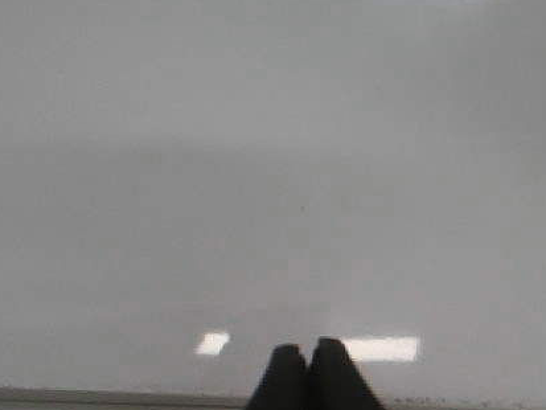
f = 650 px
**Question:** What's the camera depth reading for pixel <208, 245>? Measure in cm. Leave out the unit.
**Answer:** 19.4

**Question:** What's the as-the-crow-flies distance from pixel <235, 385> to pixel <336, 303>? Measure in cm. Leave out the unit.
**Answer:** 3.7

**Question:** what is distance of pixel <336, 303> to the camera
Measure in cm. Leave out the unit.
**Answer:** 18.9

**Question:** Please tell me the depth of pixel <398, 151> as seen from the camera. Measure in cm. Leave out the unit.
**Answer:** 20.3

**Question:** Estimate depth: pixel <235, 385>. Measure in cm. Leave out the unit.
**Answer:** 18.0

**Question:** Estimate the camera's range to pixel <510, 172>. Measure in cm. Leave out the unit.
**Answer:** 20.2

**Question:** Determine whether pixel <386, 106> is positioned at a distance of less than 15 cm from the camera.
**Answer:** no

